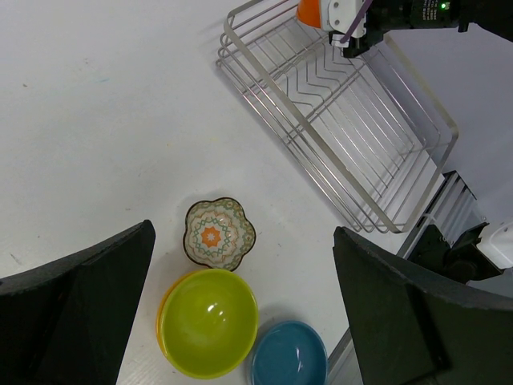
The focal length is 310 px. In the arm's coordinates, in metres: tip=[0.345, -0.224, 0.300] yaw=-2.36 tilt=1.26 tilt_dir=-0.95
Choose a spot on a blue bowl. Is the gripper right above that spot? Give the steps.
Blue bowl: pixel (289, 356)
Where the gripper would land: (149, 275)
Offset right in the picture ~ 0.204 m
Offset up in the picture ~ -0.101 m
Picture right, in the arm's axes = (cos(yaw), sin(yaw)) = (cos(-2.36), sin(-2.36)) = (-0.710, -0.704)
Picture up, in the arm's axes = (-sin(yaw), cos(yaw)) = (0.704, -0.710)
Move = offset right * picture right + offset up * picture up = 0.204 * (-0.710, -0.704) + (-0.101) * (0.704, -0.710) = (-0.216, -0.072) m
Target = tip + move = (0.345, -0.224) + (-0.216, -0.072) = (0.129, -0.296) m
Distance to move = sqrt((-0.216)**2 + (-0.072)**2) = 0.228 m
Lined up (within 0.02 m)? 0.228 >= 0.02, so no
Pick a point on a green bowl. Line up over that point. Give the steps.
Green bowl: pixel (209, 318)
Where the gripper would land: (149, 275)
Offset right in the picture ~ 0.071 m
Offset up in the picture ~ -0.049 m
Picture right, in the arm's axes = (cos(yaw), sin(yaw)) = (cos(-2.36), sin(-2.36)) = (-0.710, -0.704)
Picture up, in the arm's axes = (-sin(yaw), cos(yaw)) = (0.704, -0.710)
Move = offset right * picture right + offset up * picture up = 0.071 * (-0.710, -0.704) + (-0.049) * (0.704, -0.710) = (-0.085, -0.015) m
Target = tip + move = (0.345, -0.224) + (-0.085, -0.015) = (0.260, -0.239) m
Distance to move = sqrt((-0.085)**2 + (-0.015)**2) = 0.086 m
Already lined up (within 0.02 m)? 0.086 >= 0.02, so no
